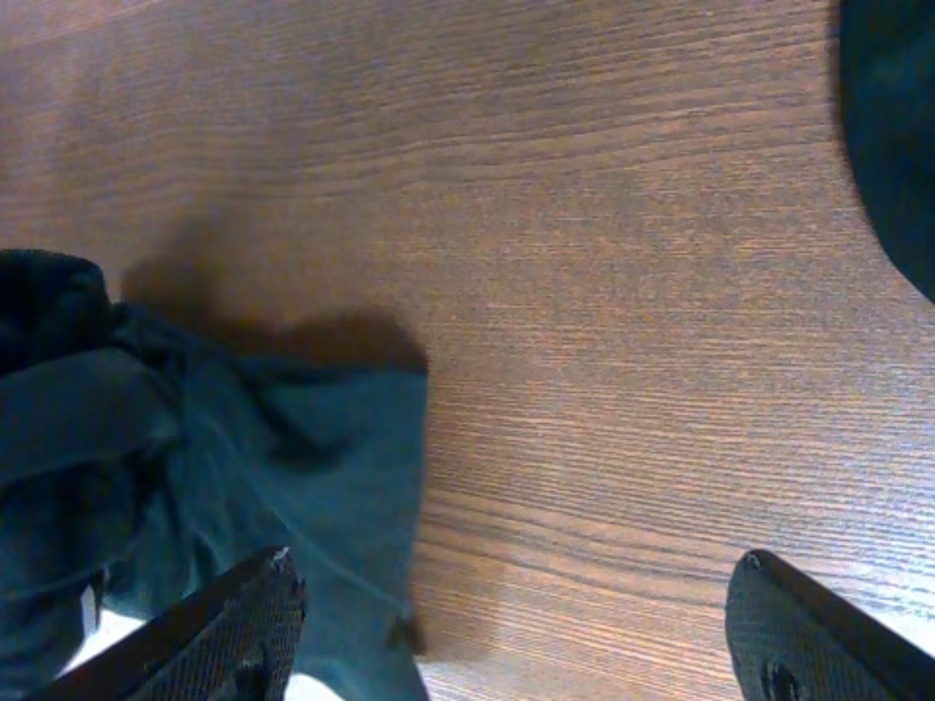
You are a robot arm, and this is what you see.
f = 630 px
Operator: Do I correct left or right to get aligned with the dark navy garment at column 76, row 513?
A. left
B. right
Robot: A. left
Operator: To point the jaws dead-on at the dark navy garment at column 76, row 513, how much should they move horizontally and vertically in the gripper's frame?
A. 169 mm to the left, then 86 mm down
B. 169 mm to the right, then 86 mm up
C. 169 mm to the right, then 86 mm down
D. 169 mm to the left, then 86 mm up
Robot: A. 169 mm to the left, then 86 mm down
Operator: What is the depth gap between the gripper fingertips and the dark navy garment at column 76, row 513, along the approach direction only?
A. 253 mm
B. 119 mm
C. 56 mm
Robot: B. 119 mm
